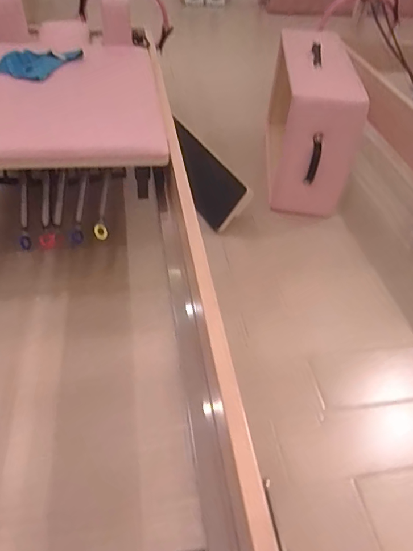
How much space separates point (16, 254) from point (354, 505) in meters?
1.042

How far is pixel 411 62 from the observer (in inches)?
78.78

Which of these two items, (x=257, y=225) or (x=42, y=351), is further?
(x=257, y=225)

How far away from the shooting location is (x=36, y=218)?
4.000ft

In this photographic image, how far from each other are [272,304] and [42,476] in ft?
2.229

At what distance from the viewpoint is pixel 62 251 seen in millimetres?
1253

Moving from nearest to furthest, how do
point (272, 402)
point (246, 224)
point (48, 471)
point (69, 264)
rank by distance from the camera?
point (48, 471) → point (272, 402) → point (69, 264) → point (246, 224)

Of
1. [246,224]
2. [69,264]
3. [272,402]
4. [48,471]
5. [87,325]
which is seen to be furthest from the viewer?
[246,224]

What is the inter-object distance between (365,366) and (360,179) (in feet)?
2.357

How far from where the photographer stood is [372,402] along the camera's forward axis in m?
1.019

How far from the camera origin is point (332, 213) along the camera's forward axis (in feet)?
4.741

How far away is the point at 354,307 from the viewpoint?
1.215m

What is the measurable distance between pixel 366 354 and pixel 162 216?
0.628 metres

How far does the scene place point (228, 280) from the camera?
1.225m

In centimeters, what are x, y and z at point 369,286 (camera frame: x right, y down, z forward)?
(47.5, 3.2, 128.6)

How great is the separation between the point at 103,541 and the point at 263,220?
97.5 centimetres

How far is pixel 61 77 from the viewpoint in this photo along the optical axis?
1290 mm

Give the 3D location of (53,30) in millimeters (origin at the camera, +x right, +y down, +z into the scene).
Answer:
(-560, -897, 1617)

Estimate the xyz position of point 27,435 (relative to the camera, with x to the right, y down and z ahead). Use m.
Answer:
(-0.372, 0.332, 0.914)

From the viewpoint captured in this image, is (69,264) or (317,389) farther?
(69,264)

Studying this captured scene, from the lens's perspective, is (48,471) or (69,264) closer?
(48,471)

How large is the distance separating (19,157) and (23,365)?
0.475 metres

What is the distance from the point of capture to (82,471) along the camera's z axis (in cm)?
87.5
